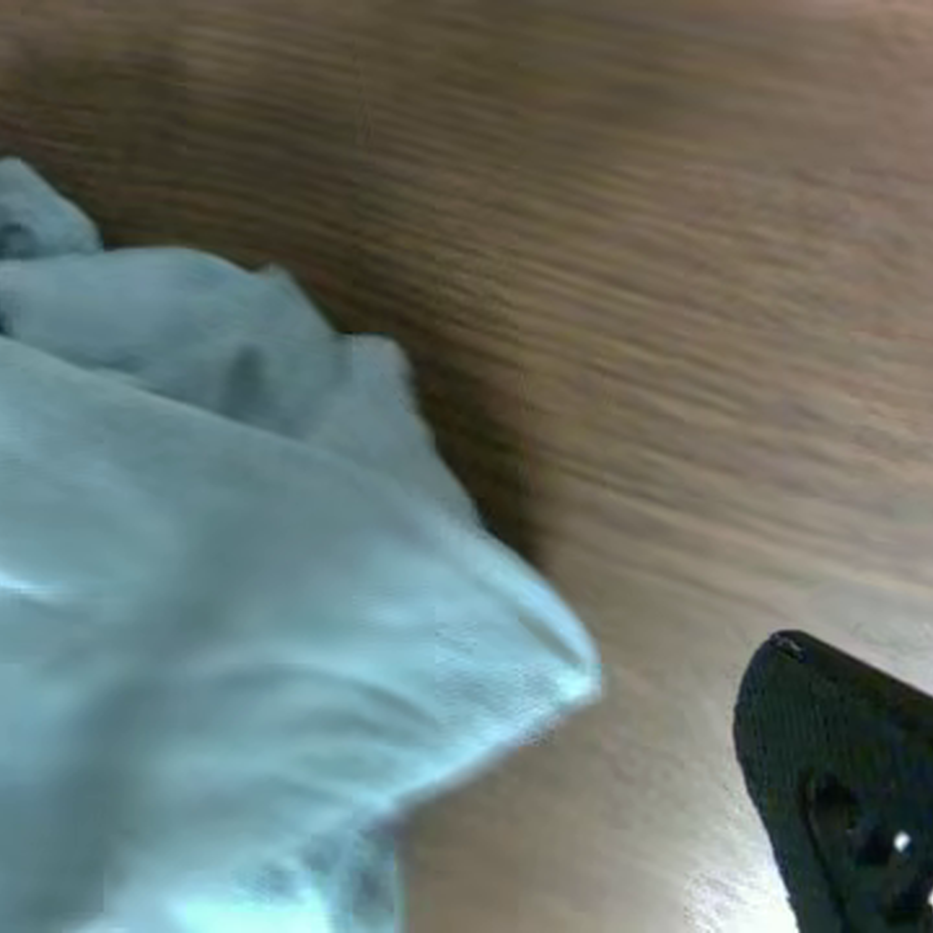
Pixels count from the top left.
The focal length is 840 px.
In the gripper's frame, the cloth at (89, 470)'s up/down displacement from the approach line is 5 mm up.
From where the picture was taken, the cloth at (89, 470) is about 155 mm away.
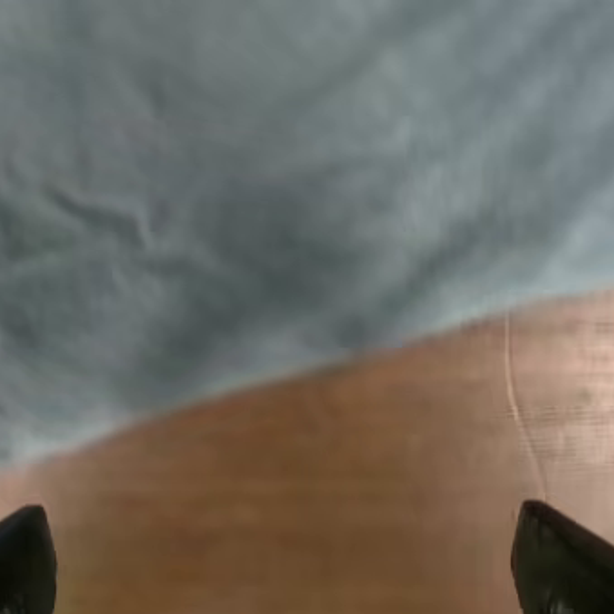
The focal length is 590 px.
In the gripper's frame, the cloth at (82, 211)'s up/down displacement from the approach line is 44 mm up.
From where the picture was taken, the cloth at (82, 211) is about 108 mm away.
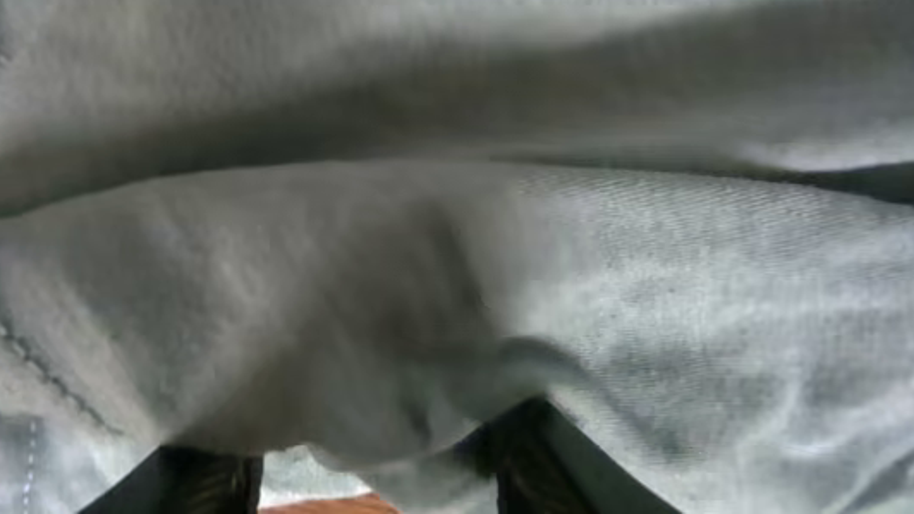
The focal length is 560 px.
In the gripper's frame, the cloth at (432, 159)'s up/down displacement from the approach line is 35 mm up.
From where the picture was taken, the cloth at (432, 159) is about 101 mm away.
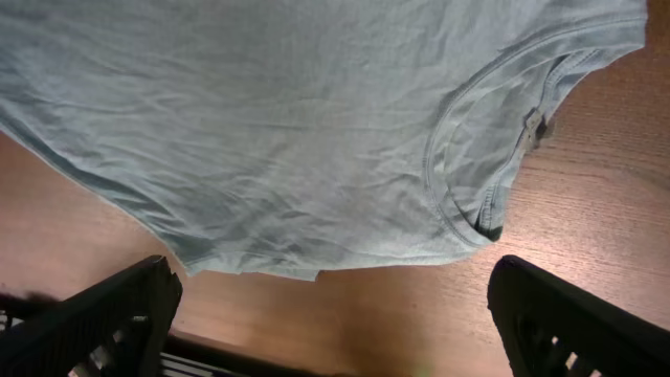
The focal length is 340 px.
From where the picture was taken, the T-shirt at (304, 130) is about 304 mm away.
